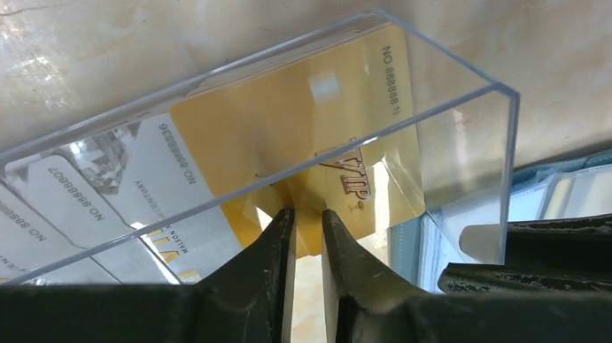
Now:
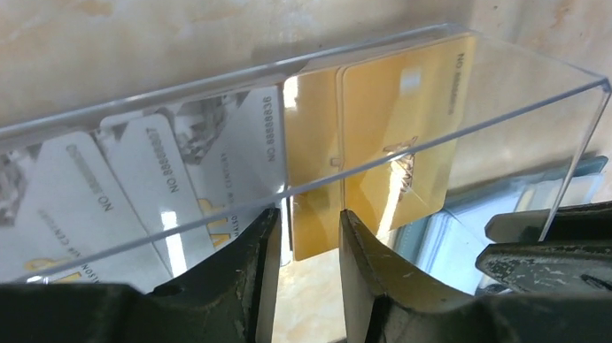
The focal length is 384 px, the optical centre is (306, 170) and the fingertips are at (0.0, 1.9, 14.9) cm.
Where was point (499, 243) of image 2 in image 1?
[459, 263]
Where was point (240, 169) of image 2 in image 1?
[161, 192]
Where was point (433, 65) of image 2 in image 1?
[350, 65]
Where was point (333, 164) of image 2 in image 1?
[258, 176]
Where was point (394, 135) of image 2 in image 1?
[325, 140]
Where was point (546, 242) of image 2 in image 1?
[507, 266]
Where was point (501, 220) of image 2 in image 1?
[473, 233]
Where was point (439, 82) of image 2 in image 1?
[367, 81]
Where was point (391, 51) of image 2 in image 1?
[290, 59]
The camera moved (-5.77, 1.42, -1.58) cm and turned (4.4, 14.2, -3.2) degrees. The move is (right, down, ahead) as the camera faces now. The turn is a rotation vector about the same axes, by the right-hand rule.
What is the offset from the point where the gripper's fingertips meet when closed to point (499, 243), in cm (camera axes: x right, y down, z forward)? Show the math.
Match in image 1: (459, 263)
Lens distortion: small
With the camera's turn undone = (459, 263) rotated by (-4.4, -14.2, 3.2) degrees = (353, 294)
Disparity in x = 353 - 499 = -146 px
Pixels from centre = 353 - 306 = 47 px
Depth = (focal length · move right - pixels from centre · move ahead) / disparity = (384 · (-5.77) - 47 · (-1.58)) / (-146) = (-2215.68 - (-74.26)) / (-146) = -2141.42 / (-146) = 14.7 cm
Right of the camera = (x - centre x) · depth / focal length = (499 - 306) · 14.7 / 384 = 7.4 cm
Down from the camera = (y - centre y) · depth / focal length = (243 - 170) · 14.7 / 384 = 2.8 cm
Offset = (right, down, depth) - fingertips = (7.4, 2.8, 14.7) - (0.0, 1.9, 14.9) = (7.4, 0.9, -0.2) cm
Would closing now pinch that exact spot? no
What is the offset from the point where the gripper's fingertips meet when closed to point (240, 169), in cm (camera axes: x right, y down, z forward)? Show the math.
Match in image 1: (161, 192)
Lens distortion: small
With the camera's turn undone = (161, 192) rotated by (-4.4, -14.2, 3.2) degrees = (35, 215)
Disparity in x = 35 - 240 = -205 px
Pixels from centre = 35 - 306 = -271 px
Depth = (focal length · move right - pixels from centre · move ahead) / disparity = (384 · (-5.77) - (-271) · (-1.58)) / (-205) = (-2215.68 - 428.18) / (-205) = -2643.86 / (-205) = 12.9 cm
Right of the camera = (x - centre x) · depth / focal length = (240 - 306) · 12.9 / 384 = -2.2 cm
Down from the camera = (y - centre y) · depth / focal length = (169 - 170) · 12.9 / 384 = 0.0 cm
Offset = (right, down, depth) - fingertips = (-2.2, 0.0, 12.9) - (0.0, 1.9, 14.9) = (-2.2, -1.9, -2.0) cm
Would closing now pinch that exact spot? no
